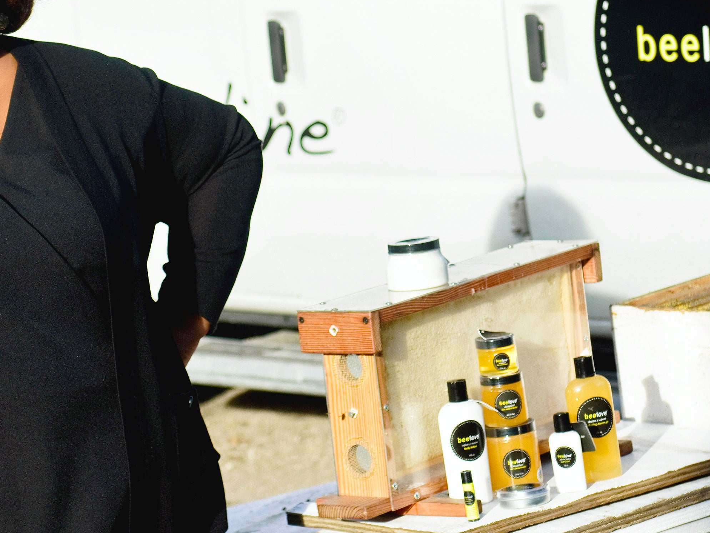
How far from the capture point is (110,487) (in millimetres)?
4573

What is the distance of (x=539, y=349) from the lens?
603 cm

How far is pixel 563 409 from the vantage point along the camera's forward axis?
6.16m

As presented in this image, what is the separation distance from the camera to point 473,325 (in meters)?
5.70

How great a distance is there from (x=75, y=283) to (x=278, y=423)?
20.9ft

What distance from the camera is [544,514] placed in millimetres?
5139

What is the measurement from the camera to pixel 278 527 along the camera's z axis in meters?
6.41

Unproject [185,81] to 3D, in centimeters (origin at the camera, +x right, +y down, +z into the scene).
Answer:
(-54, -59, 1000)

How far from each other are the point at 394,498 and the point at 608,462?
45 cm

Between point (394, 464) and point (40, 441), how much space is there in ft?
3.40

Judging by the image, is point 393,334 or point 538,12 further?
point 538,12

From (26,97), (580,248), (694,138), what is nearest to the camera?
(26,97)

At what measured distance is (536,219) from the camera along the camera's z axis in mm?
8868

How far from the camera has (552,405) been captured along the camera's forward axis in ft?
20.1

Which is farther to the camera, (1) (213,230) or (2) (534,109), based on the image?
(2) (534,109)

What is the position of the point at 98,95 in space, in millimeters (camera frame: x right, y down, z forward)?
(-400, -267, 4913)

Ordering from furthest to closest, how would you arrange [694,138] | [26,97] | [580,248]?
[694,138]
[580,248]
[26,97]

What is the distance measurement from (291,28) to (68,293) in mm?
5017

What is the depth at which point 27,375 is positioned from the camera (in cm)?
449

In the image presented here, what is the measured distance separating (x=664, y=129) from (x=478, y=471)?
3114 millimetres

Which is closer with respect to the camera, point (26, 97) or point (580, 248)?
point (26, 97)

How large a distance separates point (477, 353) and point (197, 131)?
730 mm

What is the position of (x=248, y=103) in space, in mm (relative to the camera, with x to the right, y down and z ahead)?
(-330, -506, 9807)
